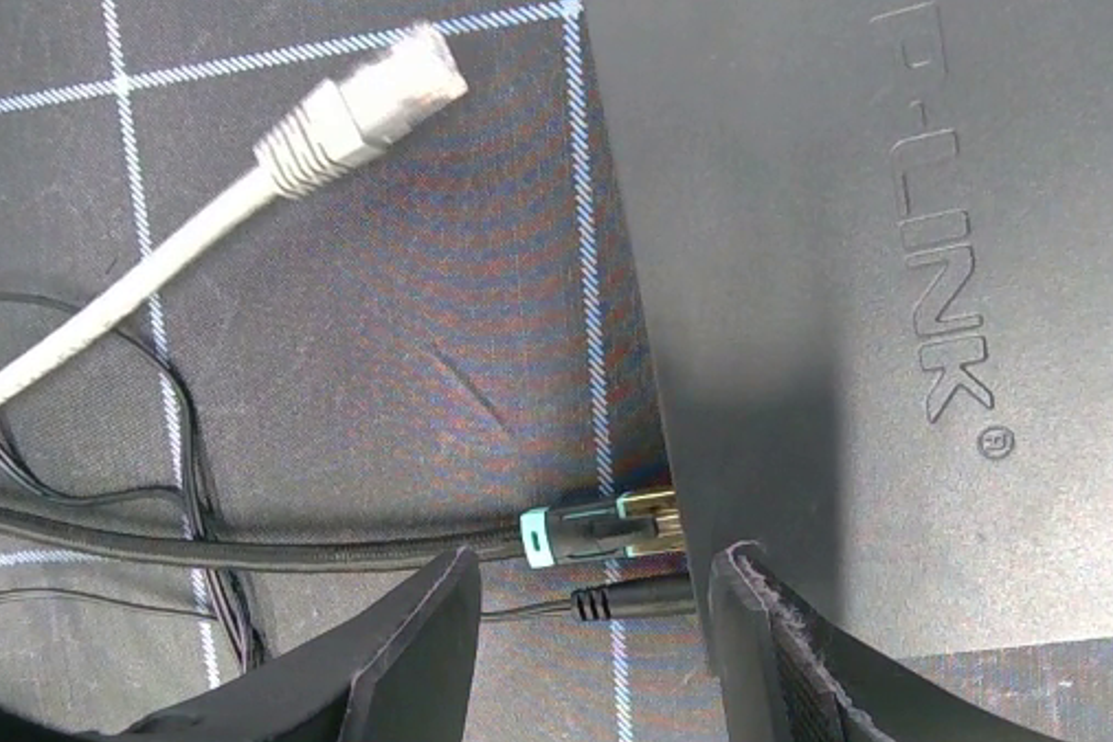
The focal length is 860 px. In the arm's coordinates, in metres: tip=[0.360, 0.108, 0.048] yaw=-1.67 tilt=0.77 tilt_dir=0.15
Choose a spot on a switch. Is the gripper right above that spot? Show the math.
Switch: pixel (958, 279)
Spot straight below the gripper: (617, 556)
Offset right in the picture ≈ 0.058 m
Offset up in the picture ≈ 0.051 m
Picture right, in the arm's axes = (cos(yaw), sin(yaw)) = (cos(-1.67), sin(-1.67)) = (-0.099, -0.995)
Picture up, in the arm's axes = (-sin(yaw), cos(yaw)) = (0.995, -0.099)
Move = offset right * picture right + offset up * picture up = 0.058 * (-0.099, -0.995) + 0.051 * (0.995, -0.099) = (0.045, -0.063) m
Target = tip + move = (0.360, 0.108) + (0.045, -0.063) = (0.405, 0.045) m
Distance to move = sqrt(0.045^2 + (-0.063)^2) = 0.077 m
Lined up (within 0.02 m)? 0.077 >= 0.02, so no
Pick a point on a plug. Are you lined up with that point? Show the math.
Plug: pixel (365, 108)
Spot straight below the gripper: (617, 556)
Offset right in the picture ≈ -0.050 m
Offset up in the picture ≈ 0.086 m
Picture right, in the arm's axes = (cos(yaw), sin(yaw)) = (cos(-1.67), sin(-1.67)) = (-0.099, -0.995)
Picture up, in the arm's axes = (-sin(yaw), cos(yaw)) = (0.995, -0.099)
Move = offset right * picture right + offset up * picture up = -0.050 * (-0.099, -0.995) + 0.086 * (0.995, -0.099) = (0.091, 0.041) m
Target = tip + move = (0.360, 0.108) + (0.091, 0.041) = (0.451, 0.149) m
Distance to move = sqrt(0.091^2 + 0.041^2) = 0.100 m
Lined up (within 0.02 m)? 0.100 >= 0.02, so no
